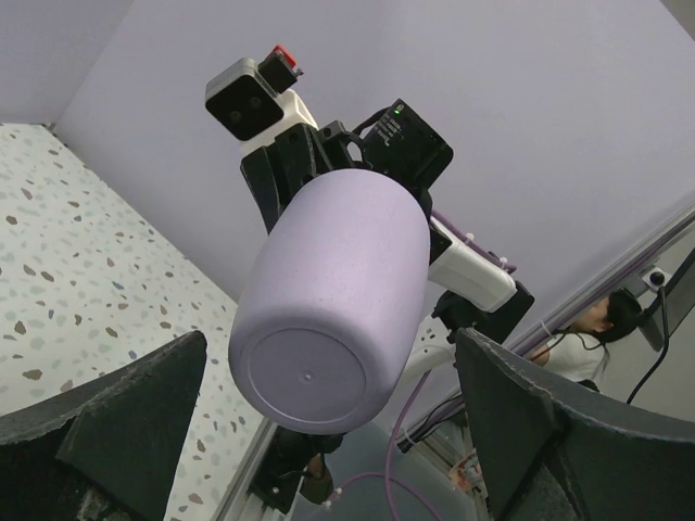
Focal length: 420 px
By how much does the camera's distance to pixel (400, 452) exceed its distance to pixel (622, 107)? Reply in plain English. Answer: 20.9 centimeters, approximately.
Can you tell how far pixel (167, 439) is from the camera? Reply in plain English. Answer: Somewhere near 11.5 centimeters.
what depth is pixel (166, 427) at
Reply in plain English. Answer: It's 11.5 centimeters away.
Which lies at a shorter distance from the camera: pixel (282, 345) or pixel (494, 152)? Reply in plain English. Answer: Pixel (282, 345) is in front.
